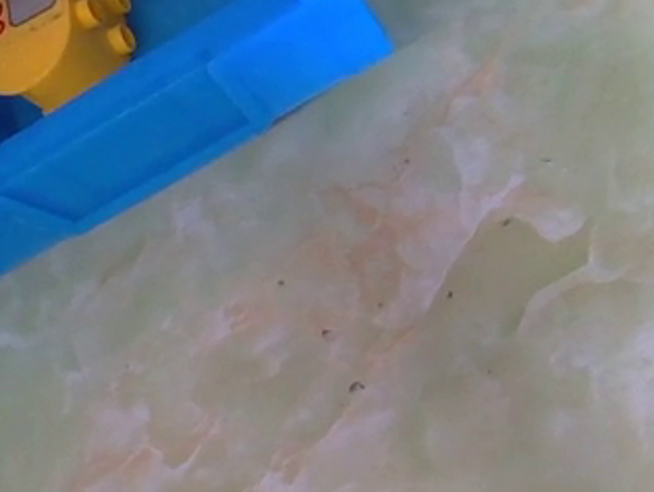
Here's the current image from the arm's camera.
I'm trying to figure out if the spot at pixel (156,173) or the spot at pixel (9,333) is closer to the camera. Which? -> Looking at the spot at pixel (156,173) and the spot at pixel (9,333), the camera sits closer to the spot at pixel (156,173).
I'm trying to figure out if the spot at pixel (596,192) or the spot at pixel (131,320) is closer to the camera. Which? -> Looking at the spot at pixel (596,192) and the spot at pixel (131,320), the camera sits closer to the spot at pixel (596,192).
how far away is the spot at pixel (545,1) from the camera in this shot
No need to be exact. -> The spot at pixel (545,1) appears at a camera distance of 24 cm.
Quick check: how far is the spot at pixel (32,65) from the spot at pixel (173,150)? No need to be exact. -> The spot at pixel (32,65) and the spot at pixel (173,150) are 7 cm apart.
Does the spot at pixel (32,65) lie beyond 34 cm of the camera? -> no
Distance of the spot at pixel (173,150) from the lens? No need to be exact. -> The camera is separated from the spot at pixel (173,150) by 24 cm.
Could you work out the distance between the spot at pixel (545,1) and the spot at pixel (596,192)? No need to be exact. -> Straight-line distance, the spot at pixel (545,1) to the spot at pixel (596,192): 6 cm.
